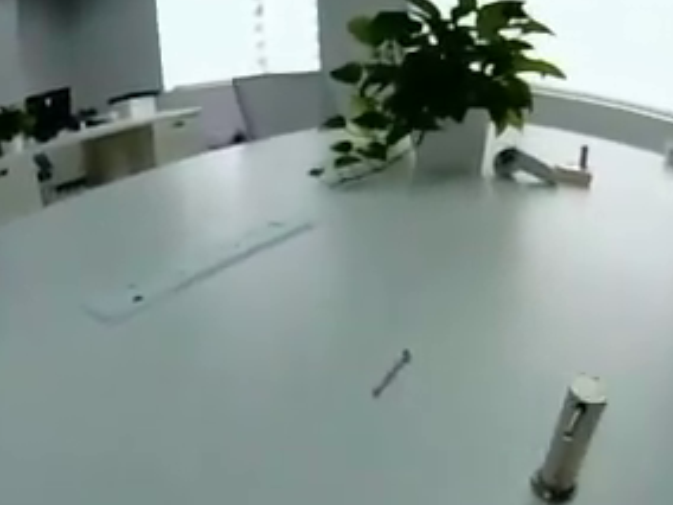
Q: What is the direct line distance between the spot at (x=10, y=477) and the spot at (x=584, y=179), in cm? Round it. Return JSON.
A: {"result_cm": 102}
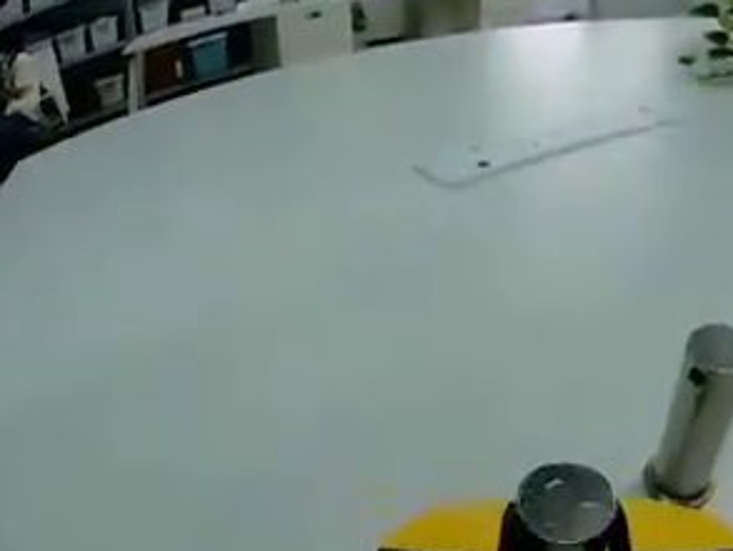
Q: What is the direct line distance between the metal pin at pixel (x=566, y=512) and the spot at (x=241, y=529), in cm? Round it. Return JSON.
A: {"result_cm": 12}
